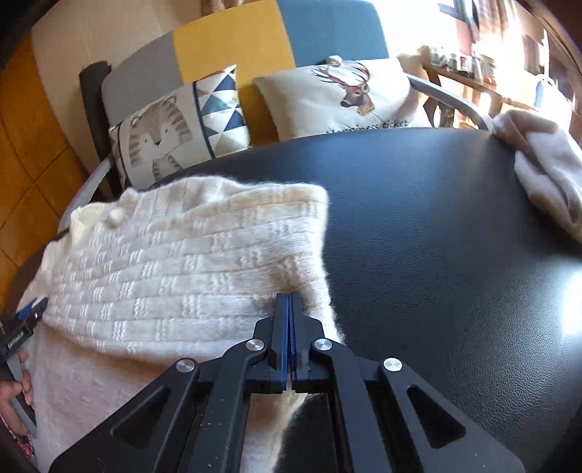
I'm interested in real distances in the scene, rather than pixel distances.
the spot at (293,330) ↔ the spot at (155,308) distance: 99 millimetres
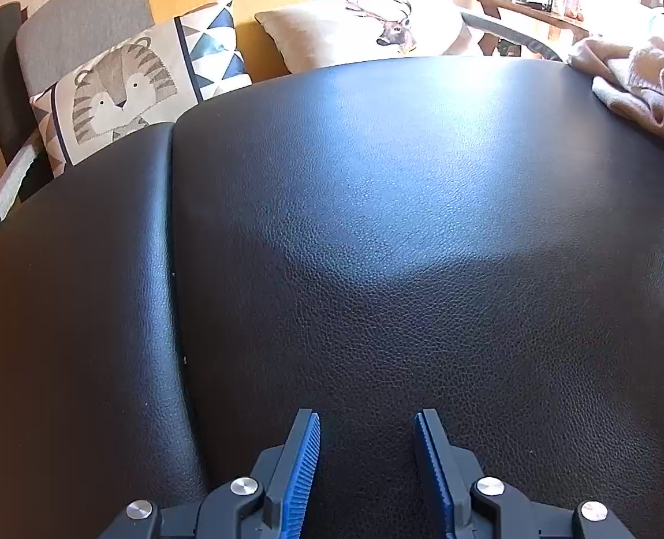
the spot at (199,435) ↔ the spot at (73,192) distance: 295 millimetres
